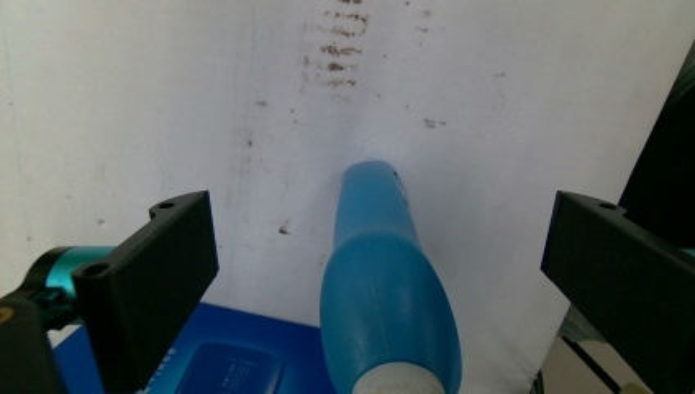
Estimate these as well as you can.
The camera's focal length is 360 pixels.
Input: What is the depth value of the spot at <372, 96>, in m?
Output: approximately 0.262 m
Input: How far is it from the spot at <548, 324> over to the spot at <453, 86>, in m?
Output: approximately 0.229 m
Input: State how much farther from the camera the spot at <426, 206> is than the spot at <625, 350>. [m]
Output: approximately 0.211 m
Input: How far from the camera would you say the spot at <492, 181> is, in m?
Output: approximately 0.280 m
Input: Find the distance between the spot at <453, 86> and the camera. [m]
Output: approximately 0.259 m
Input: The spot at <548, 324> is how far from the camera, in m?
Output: approximately 0.318 m
